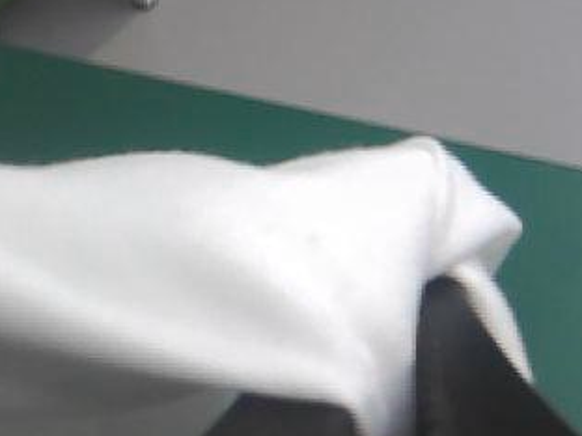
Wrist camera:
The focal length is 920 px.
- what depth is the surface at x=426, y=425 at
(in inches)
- Roughly 3.4 inches.
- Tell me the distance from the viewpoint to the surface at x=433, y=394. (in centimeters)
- 8.9 centimeters, roughly.
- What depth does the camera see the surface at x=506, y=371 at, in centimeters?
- The depth is 9.1 centimeters.
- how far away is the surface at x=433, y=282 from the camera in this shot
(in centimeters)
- 11.3 centimeters, roughly.
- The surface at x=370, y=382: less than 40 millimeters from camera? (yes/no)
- no
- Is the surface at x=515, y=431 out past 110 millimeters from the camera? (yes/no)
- no
